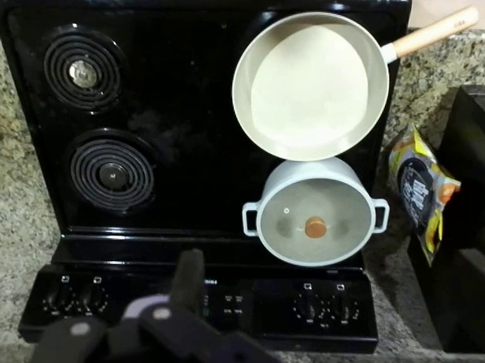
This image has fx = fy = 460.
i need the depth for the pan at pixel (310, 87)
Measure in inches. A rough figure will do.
~35 in
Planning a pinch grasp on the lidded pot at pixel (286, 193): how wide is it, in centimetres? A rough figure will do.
~26 cm
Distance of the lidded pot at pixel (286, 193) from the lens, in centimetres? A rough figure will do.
~96 cm
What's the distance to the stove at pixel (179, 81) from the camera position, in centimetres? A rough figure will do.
~90 cm
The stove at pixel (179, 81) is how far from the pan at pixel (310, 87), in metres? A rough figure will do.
~0.26 m
